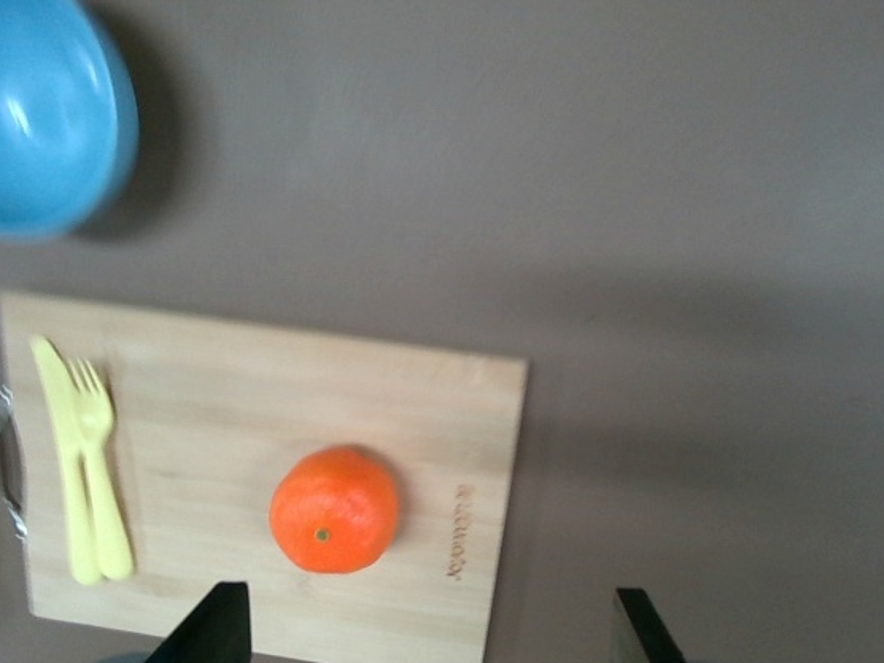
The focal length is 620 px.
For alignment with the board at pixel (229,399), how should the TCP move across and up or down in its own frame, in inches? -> It's 5.6 inches to the left and 1.4 inches up in the gripper's frame.
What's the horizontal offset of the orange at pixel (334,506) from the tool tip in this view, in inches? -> 2.6 inches to the left, more or less.
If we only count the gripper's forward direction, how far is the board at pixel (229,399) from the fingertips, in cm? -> About 23.0 centimeters along the axis.
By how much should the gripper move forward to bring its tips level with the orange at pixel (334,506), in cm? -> Roughly 18.1 centimeters.
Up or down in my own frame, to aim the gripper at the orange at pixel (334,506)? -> Move down.
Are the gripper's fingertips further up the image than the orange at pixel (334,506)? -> No.
